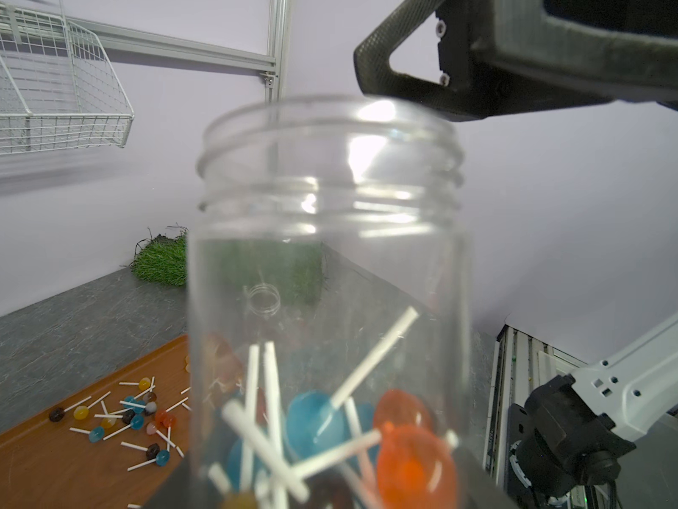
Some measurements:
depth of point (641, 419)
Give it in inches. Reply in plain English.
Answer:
Point (641, 419) appears at a camera distance of 11.5 inches.
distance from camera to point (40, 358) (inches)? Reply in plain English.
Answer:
Point (40, 358) is at a depth of 14.9 inches.
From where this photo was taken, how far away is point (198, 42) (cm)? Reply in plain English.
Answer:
Point (198, 42) lies at roughly 53.5 centimetres from the camera.
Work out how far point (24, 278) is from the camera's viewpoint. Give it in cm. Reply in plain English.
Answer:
In camera coordinates, point (24, 278) has a depth of 44.5 centimetres.
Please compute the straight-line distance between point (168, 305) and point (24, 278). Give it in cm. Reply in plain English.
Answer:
distance from point (168, 305) to point (24, 278) is roughly 22.9 centimetres
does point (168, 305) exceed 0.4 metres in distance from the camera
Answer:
yes
